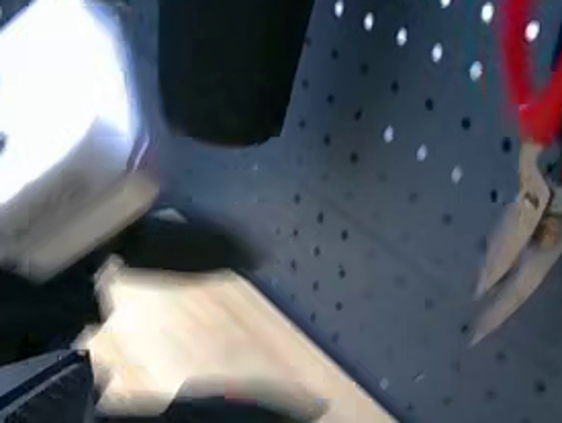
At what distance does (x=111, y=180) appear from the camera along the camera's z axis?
6.53 inches

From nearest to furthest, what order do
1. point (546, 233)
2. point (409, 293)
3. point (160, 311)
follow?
point (546, 233) → point (409, 293) → point (160, 311)

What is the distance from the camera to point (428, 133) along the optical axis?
1.237ft

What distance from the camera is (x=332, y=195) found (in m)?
0.47

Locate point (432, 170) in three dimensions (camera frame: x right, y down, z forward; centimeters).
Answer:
(7.2, -1.9, 38.3)

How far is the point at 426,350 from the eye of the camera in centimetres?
43.0

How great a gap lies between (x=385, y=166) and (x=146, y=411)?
21.8 centimetres

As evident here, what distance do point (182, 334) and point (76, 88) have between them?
363 mm

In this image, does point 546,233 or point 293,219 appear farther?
point 293,219

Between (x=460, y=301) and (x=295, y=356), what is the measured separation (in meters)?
0.14

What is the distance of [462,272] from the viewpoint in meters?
0.39

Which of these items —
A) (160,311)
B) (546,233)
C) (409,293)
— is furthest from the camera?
(160,311)

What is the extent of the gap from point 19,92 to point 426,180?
0.802ft

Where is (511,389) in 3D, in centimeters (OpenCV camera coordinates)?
(11.2, 8.6, 38.1)

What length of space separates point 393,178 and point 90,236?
0.25 metres

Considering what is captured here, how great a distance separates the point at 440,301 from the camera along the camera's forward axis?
1.339 feet

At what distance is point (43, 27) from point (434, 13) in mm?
210

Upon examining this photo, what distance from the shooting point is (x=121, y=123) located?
0.535 feet

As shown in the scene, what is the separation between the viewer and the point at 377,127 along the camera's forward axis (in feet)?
1.35

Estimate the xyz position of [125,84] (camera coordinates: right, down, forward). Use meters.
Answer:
(-0.032, -0.026, 0.169)

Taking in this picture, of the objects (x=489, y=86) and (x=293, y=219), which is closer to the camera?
(x=489, y=86)

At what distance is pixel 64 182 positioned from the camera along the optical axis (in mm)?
165

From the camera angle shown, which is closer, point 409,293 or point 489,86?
point 489,86
